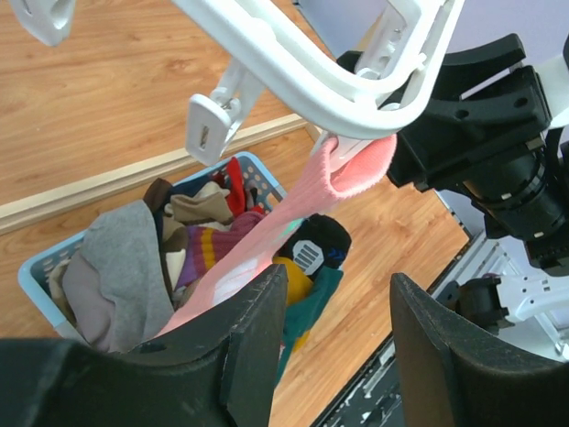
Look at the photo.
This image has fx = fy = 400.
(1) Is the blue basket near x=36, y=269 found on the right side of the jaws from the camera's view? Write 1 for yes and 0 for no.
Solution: 0
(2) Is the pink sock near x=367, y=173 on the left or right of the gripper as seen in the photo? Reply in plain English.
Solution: The side of the gripper that the pink sock near x=367, y=173 is on is the right.
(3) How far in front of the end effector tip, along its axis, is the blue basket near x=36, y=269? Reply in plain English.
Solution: Along the gripper's pointing direction, the blue basket near x=36, y=269 lies ahead of the fingertips by 0.110 meters.
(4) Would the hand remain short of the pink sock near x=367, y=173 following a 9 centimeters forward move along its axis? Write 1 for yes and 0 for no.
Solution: 0
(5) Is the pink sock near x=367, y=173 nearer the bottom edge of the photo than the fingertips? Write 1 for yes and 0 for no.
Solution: 0.
